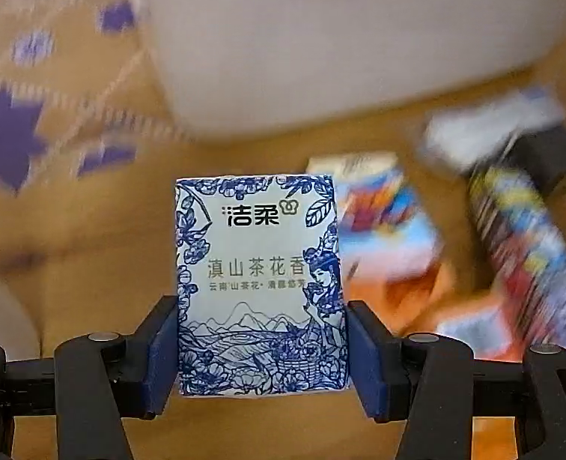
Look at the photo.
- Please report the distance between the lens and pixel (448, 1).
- around 25.4 centimeters
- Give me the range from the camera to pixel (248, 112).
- around 28.5 centimeters
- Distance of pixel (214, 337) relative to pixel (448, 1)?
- around 21.0 centimeters
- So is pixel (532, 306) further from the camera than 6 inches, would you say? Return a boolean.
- true
